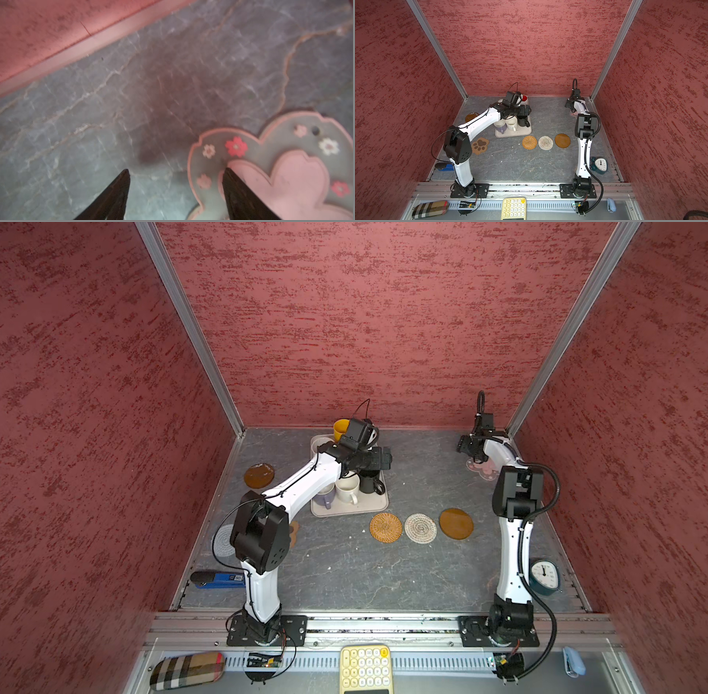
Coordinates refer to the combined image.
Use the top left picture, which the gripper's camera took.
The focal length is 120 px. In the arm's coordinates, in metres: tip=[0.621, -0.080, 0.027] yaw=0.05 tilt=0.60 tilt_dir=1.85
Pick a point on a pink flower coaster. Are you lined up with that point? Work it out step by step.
Pink flower coaster: at (286, 181)
Where the gripper would land if it went straight down: (174, 171)
Offset right in the image ≈ 0.086 m
Offset up in the image ≈ -0.003 m
Image right, in the arm's axes = (cos(yaw), sin(yaw)) = (cos(0.05), sin(0.05)) = (0.999, 0.050)
Image up, in the arm's axes = (-sin(yaw), cos(yaw)) = (-0.050, 0.999)
Move = offset right · image right + offset up · image up = 0.086 · (0.999, 0.050) + (-0.003) · (-0.050, 0.999) = (0.086, 0.001) m
Goal = tip + move = (0.621, -0.080) + (0.086, 0.001) = (0.707, -0.079) m
Length of the move = √(0.086² + 0.001²) = 0.086 m
Lined up (within 0.02 m)? 0.086 ≥ 0.02, so no
